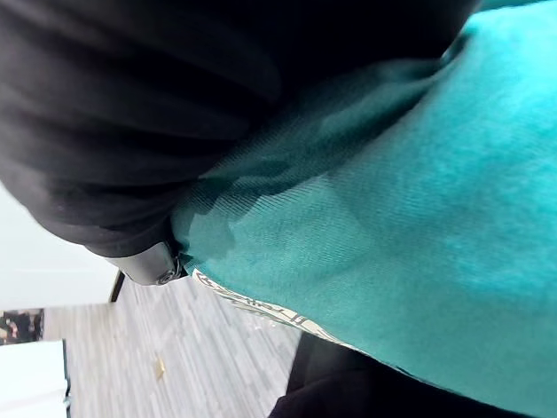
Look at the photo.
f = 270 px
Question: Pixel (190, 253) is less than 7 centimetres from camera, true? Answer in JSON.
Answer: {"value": false}

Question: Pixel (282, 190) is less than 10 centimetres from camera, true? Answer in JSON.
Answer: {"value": true}

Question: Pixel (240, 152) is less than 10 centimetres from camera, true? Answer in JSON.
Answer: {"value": true}

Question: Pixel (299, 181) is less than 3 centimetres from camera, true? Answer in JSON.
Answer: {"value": false}

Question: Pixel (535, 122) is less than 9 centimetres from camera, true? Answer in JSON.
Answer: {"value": true}

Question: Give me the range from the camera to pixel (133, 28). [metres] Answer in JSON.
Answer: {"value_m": 0.037}

